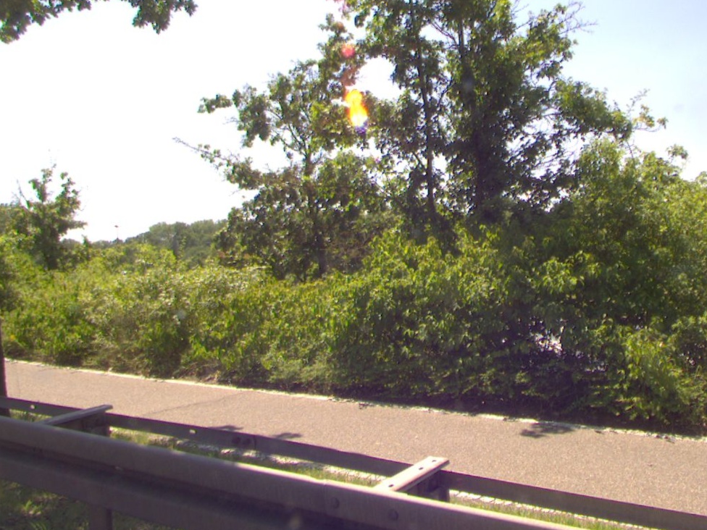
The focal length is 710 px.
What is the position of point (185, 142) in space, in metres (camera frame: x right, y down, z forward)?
(-3.83, -2.71, 16.67)

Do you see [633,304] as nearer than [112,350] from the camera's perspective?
Yes

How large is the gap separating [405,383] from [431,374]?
30 centimetres

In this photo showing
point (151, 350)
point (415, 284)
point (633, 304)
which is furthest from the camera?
point (151, 350)

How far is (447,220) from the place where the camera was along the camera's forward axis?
994 centimetres

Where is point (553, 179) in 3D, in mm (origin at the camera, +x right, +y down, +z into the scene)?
(2639, -1086, 9211)

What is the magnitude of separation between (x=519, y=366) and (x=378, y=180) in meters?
4.45

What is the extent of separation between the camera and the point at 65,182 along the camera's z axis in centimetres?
2096

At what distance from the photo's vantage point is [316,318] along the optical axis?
28.4 feet

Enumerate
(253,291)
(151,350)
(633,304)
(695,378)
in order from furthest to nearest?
(151,350) → (253,291) → (633,304) → (695,378)

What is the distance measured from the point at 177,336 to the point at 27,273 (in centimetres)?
725

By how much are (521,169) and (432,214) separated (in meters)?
1.66

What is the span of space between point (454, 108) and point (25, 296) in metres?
8.49

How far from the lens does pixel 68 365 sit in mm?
10208

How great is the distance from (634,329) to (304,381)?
3390 millimetres

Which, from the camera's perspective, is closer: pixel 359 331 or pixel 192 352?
pixel 359 331

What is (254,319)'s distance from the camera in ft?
28.3

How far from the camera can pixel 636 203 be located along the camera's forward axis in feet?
22.3

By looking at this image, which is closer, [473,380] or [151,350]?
[473,380]

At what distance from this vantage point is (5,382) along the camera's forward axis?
563 centimetres

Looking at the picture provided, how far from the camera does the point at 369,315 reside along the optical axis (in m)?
7.41

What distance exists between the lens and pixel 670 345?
5.67 m

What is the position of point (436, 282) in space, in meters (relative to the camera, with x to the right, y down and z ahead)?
(0.81, 0.16, 6.86)
